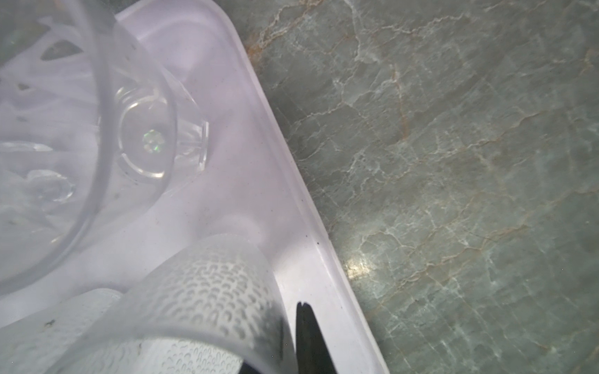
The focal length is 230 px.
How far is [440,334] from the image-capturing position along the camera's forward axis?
0.161m

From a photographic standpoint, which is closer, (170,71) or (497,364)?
(170,71)

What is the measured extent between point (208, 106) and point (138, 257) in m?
0.099

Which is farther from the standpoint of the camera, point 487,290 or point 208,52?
point 487,290

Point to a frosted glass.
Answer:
(204, 292)

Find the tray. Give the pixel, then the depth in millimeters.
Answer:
(319,235), 143 millimeters

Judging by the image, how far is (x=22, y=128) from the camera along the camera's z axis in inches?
5.22

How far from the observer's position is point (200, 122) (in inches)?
5.29

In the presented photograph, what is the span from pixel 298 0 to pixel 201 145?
0.096m

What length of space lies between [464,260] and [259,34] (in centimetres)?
18.1

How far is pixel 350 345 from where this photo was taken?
155mm

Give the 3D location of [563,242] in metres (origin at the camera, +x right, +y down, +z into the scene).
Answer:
(0.164, 0.032, 0.157)

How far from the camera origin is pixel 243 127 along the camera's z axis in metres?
0.136

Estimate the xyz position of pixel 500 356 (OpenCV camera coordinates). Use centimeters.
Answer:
(13.2, 10.4, 16.5)

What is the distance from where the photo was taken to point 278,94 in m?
0.138

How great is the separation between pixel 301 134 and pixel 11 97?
17.7cm

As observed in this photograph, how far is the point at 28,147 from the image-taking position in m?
0.134

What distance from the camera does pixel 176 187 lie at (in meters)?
0.139

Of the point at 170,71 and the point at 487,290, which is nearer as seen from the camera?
the point at 170,71
